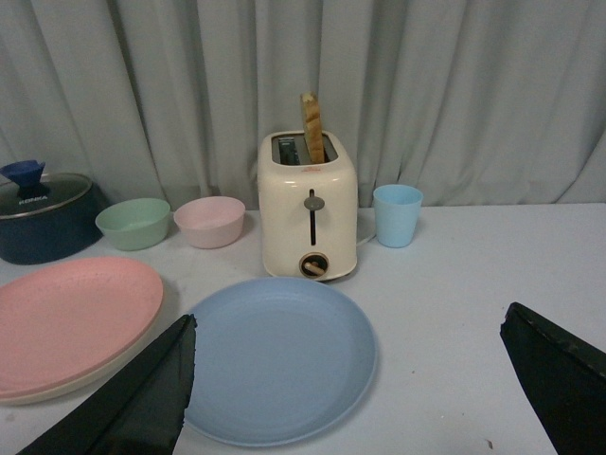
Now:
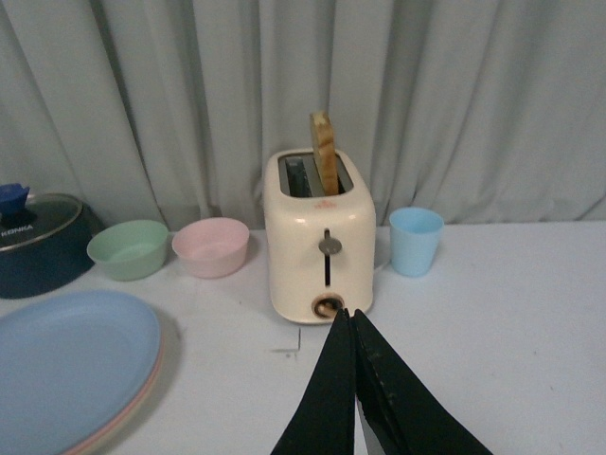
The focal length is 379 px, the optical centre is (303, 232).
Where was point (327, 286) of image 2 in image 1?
[312, 245]
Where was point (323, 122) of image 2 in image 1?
[310, 99]
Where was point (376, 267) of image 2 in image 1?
[362, 240]
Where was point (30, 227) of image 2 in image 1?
[45, 197]
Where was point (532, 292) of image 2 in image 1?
[505, 260]
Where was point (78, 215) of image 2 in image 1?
[88, 190]
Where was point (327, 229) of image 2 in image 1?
[312, 189]
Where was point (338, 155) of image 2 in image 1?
[326, 135]
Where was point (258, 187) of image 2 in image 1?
[253, 168]
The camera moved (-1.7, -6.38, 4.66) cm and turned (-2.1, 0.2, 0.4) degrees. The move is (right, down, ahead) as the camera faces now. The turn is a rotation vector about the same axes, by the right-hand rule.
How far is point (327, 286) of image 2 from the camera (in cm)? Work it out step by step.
Same point in image 1: (312, 245)
Lens distortion: small
Without the rotation = (312, 245) rotated by (2.1, -0.2, -0.4) degrees = (311, 231)
Shift in y = 231 − 286 = -55 px
Pixels from centre = 231 − 232 = -1 px
Depth = (focal length × move down − pixels from centre × move ahead) / shift = (379 × (-6.38) − (-1) × 4.66) / (-55) = (-2418.02 − (-4.66)) / (-55) = -2413.36 / (-55) = 43.9 cm
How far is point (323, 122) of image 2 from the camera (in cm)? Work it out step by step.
Same point in image 1: (310, 99)
Lens distortion: small
Without the rotation = (310, 99) rotated by (2.1, -0.2, -0.4) degrees = (308, 83)
Shift in y = 83 − 122 = -39 px
Pixels from centre = 83 − 232 = -149 px
Depth = (focal length × move down − pixels from centre × move ahead) / shift = (379 × (-6.38) − (-149) × 4.66) / (-39) = (-2418.02 − (-694.34)) / (-39) = -1723.68 / (-39) = 44.2 cm
